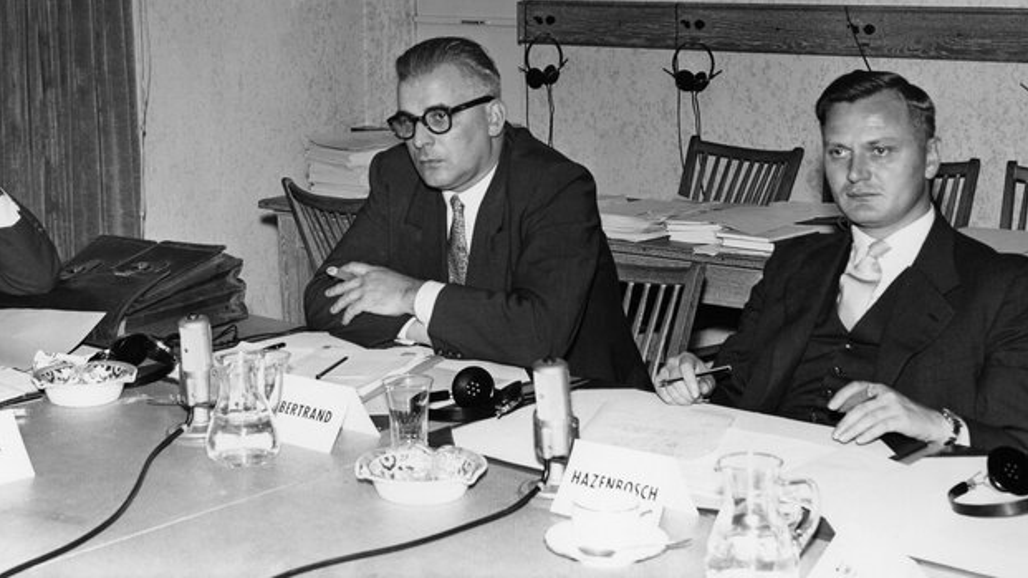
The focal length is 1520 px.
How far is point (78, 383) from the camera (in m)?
2.531
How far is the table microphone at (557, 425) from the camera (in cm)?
206.1
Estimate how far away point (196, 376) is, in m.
2.391
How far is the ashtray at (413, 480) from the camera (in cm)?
204.3
